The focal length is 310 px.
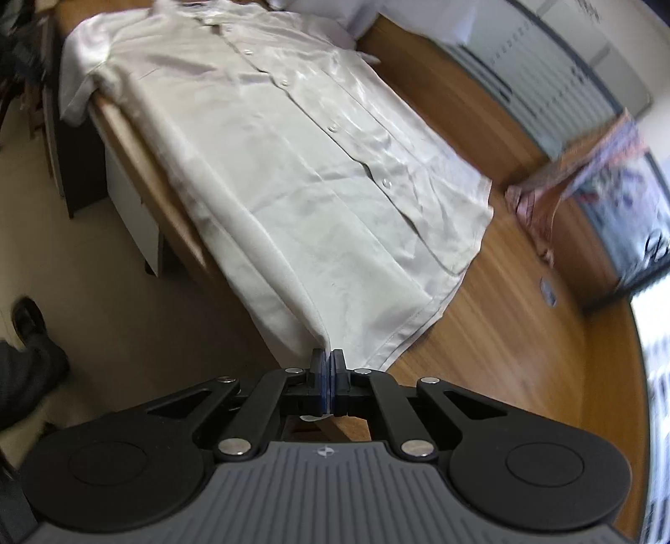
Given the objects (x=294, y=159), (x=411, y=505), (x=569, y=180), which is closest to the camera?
(x=411, y=505)

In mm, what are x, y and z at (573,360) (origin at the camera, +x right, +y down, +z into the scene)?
(430, 124, 423)

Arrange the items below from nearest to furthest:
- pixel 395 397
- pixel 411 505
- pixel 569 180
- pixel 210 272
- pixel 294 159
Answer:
pixel 411 505, pixel 395 397, pixel 210 272, pixel 294 159, pixel 569 180

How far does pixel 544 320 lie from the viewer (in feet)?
1.357

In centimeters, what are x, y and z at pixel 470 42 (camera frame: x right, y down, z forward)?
(28.7, -49.0, 43.9)

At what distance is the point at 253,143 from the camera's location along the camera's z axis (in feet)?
0.860

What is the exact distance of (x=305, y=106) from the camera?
33.6 cm

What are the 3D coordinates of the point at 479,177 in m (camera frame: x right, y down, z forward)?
(0.264, -0.193, 0.481)

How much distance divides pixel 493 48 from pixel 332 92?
370 mm

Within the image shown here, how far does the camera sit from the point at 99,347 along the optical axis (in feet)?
2.411

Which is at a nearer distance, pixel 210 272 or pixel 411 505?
pixel 411 505

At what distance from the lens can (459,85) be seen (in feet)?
1.664

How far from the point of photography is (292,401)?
9.1 cm

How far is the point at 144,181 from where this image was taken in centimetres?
19.8

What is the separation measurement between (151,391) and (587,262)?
1121 millimetres

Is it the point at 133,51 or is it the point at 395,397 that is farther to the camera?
the point at 133,51

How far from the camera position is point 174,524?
0.035 meters

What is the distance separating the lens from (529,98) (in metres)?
0.432

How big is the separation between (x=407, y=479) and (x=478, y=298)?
12.80 inches

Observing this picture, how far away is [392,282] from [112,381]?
0.831 m

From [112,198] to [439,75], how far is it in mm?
1051

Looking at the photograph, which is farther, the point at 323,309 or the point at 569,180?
the point at 569,180

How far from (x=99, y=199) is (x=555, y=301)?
1338mm
